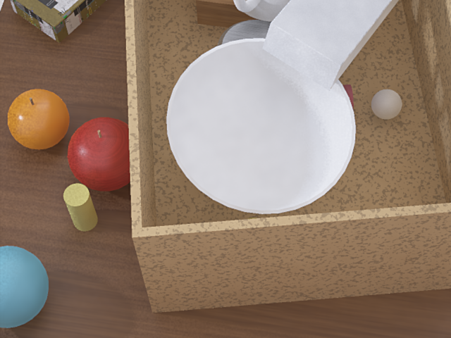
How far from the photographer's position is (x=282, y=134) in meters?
0.81

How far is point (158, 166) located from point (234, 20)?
0.19 meters

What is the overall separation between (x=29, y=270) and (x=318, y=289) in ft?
0.85

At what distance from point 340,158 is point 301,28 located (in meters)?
0.12

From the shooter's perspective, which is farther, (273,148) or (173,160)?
(173,160)

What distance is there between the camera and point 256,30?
86.0cm

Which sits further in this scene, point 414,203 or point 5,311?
point 414,203

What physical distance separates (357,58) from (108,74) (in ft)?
0.88

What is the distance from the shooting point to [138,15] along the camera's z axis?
85.3 centimetres

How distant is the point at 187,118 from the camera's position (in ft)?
2.61

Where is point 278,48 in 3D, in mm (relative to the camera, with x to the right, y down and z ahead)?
(47, -106, 789)

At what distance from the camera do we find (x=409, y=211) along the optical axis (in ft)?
2.27

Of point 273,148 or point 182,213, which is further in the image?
point 182,213

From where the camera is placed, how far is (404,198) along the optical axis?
2.902ft

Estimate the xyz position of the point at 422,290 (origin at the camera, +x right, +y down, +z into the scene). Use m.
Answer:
(0.184, 0.114, 0.841)

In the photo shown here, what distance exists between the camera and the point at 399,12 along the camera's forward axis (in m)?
1.00

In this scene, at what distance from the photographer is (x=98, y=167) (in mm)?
847
